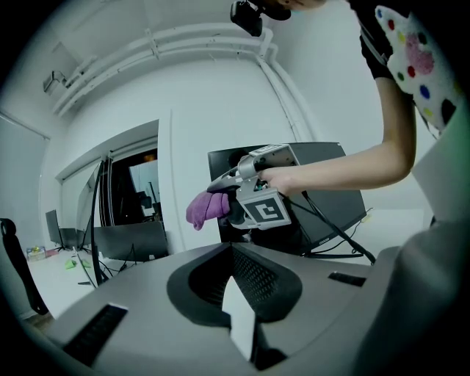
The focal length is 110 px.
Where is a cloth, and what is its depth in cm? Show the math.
Position in the image: (208, 205)
Edge pixels: (186, 219), (227, 196)
Span in pixels = √((227 − 186)² + (219 − 196)²) = 47 px
Real span ≈ 10.0 cm
Distance from the camera = focal length × real span / span in pixels = 110 × 10.0 / 47 = 23.4 cm
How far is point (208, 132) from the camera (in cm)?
77.4
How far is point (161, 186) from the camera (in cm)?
66.5
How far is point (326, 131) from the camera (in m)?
0.762
